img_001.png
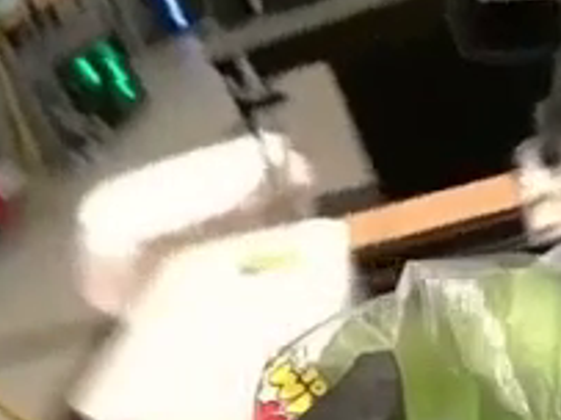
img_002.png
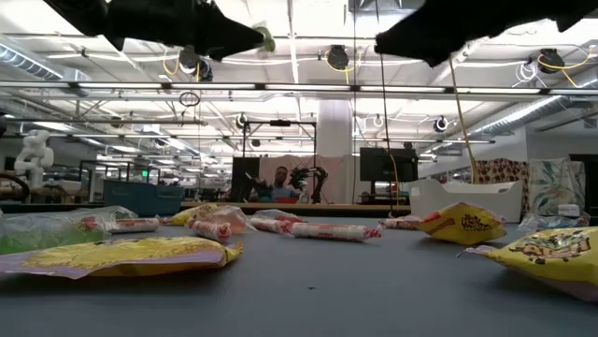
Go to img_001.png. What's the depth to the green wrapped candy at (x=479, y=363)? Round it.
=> 4 inches.
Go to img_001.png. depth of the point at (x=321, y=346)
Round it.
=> 5 inches.
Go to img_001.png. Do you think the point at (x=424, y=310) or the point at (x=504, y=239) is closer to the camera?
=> The point at (x=424, y=310).
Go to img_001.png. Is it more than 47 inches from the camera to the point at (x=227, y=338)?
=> No.
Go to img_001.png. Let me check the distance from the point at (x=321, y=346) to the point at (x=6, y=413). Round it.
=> 107 inches.
